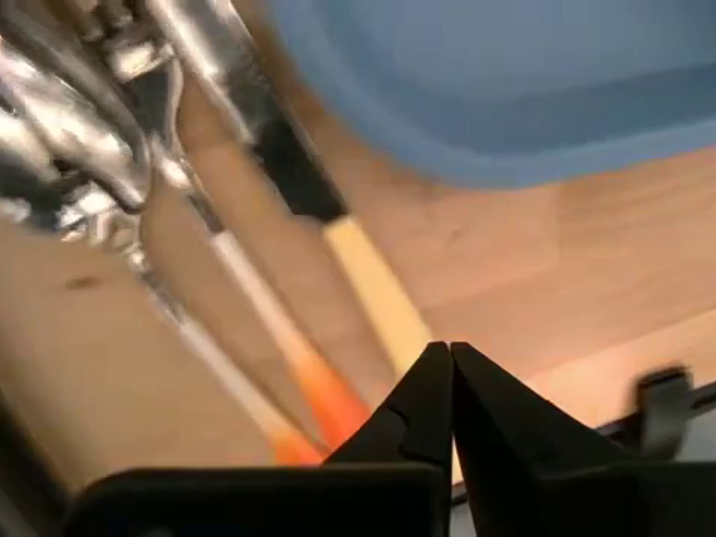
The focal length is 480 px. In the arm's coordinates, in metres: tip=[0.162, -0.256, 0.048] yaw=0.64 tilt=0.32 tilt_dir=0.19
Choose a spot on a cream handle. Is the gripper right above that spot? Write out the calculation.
Cream handle: at (373, 300)
Where the gripper would land: (387, 264)
Gap right in the image ~ -0.006 m
Gap up in the image ~ -0.011 m
Image right, in the arm's axes = (cos(yaw), sin(yaw)) = (cos(0.64), sin(0.64)) = (0.802, 0.597)
Image up, in the arm's axes = (-sin(yaw), cos(yaw)) = (-0.597, 0.802)
Move = gap right * image right + gap up * image up = -0.006 * (0.802, 0.597) + (-0.011) * (-0.597, 0.802) = (0.002, -0.012) m
Goal = tip + move = (0.162, -0.256) + (0.002, -0.012) = (0.164, -0.268) m
Distance to move = sqrt(0.002**2 + (-0.012)**2) = 0.012 m
Lined up (within 0.02 m)? 0.012 < 0.02, so yes
